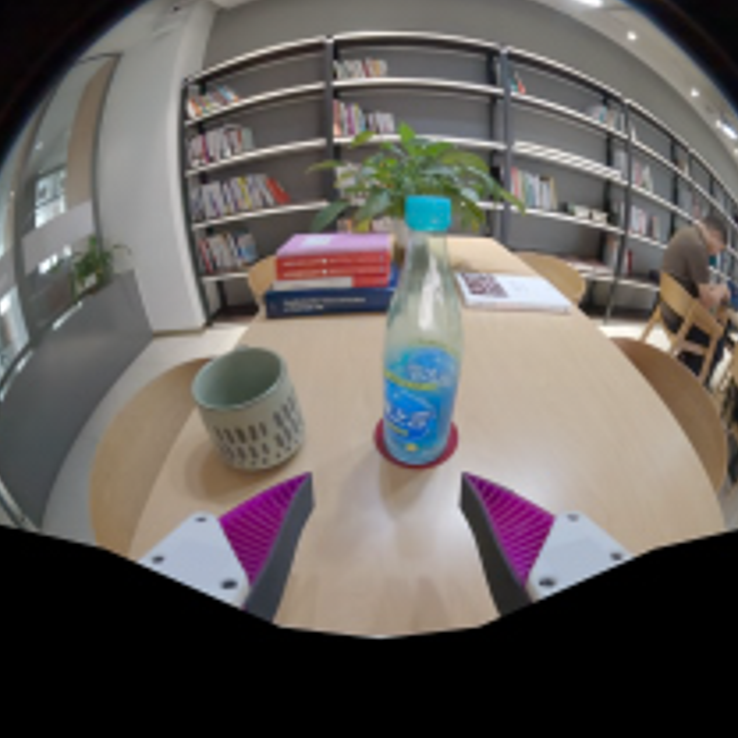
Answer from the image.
**Question:** how far away is the point at (612,196) from the camera in this shot
Report lengths in millimetres.
**Answer:** Seen from the camera, the point at (612,196) lies at a depth of 1607 mm.

**Question:** What's the spatial distance between the point at (228,395) and the point at (466,211)? Report lengths in millimetres.
**Answer:** In the real scene, the point at (228,395) and the point at (466,211) are separated by 655 mm, point to point.

**Question:** is the camera less than 520 mm away from the point at (409,328)
Yes or no?
**Answer:** Yes

**Question:** Camera distance of the point at (228,395)? Report lengths in millimetres.
**Answer:** From the look of it, the point at (228,395) is 313 mm from the camera.

